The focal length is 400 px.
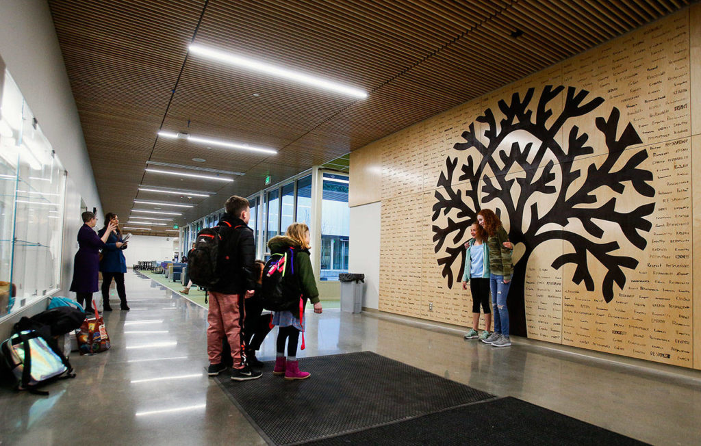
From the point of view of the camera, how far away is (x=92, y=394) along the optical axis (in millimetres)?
2725

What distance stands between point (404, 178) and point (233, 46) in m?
3.65

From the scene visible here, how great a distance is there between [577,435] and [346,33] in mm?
4033

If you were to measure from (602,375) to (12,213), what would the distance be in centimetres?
490

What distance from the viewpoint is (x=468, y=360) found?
13.1 feet

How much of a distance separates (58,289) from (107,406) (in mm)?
3418

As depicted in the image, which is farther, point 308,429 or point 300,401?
point 300,401

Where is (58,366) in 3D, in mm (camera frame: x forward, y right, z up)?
(2992, -2164, -1063)

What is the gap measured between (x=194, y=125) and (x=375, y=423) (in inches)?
256

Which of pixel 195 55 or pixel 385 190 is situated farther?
pixel 385 190

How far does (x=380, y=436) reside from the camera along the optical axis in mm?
2162

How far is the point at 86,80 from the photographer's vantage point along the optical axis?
5.58 metres

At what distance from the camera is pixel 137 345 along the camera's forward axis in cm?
428

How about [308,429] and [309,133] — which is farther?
[309,133]

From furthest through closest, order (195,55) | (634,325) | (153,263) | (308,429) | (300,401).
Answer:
(153,263)
(195,55)
(634,325)
(300,401)
(308,429)

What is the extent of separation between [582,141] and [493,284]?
1886 mm

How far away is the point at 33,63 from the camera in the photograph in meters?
3.32

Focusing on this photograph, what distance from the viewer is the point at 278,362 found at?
3291 mm

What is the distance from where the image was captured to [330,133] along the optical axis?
762cm

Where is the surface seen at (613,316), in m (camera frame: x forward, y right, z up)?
(4.05, 2.63, -0.94)

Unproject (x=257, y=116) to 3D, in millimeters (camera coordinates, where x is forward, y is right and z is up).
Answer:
(6785, -1559, 1789)

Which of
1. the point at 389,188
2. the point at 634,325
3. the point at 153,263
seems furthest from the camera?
the point at 153,263

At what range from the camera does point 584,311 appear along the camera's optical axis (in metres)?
4.29
